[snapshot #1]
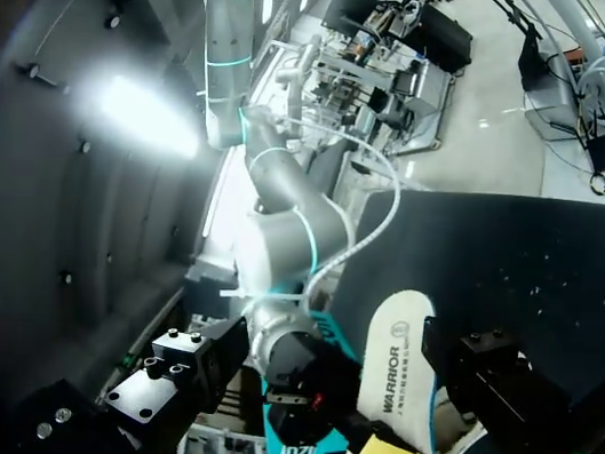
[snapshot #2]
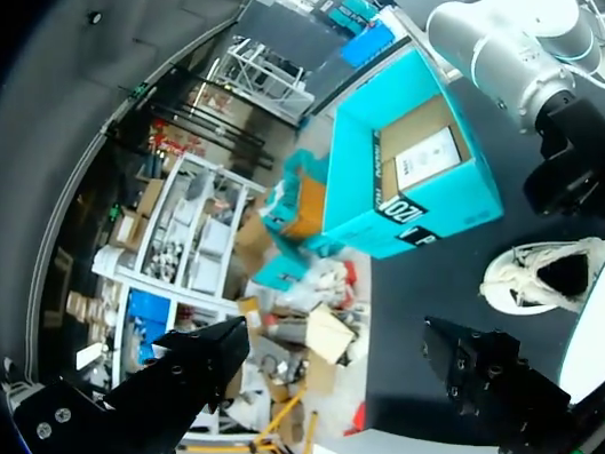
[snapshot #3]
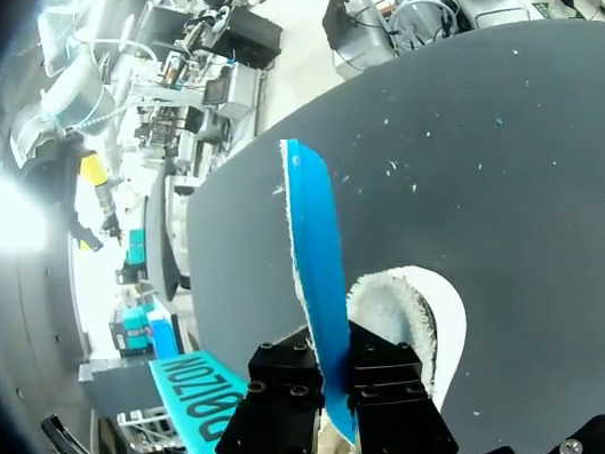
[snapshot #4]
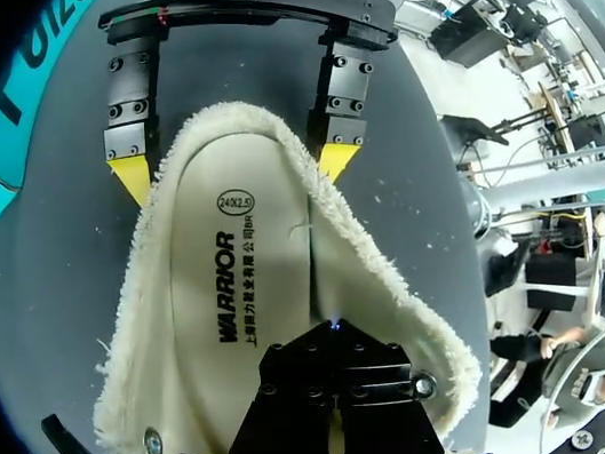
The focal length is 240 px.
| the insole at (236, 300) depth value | 4.0 in |
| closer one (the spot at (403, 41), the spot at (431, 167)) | The spot at (431, 167) |
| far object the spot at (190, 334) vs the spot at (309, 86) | The spot at (309, 86) |
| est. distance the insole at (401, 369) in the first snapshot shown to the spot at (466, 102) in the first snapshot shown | 73.9 in |
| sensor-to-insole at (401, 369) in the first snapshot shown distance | 5.4 in |
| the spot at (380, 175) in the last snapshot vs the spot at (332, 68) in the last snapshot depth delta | 2.9 in |
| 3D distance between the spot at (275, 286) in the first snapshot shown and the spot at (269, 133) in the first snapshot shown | 13.3 in |
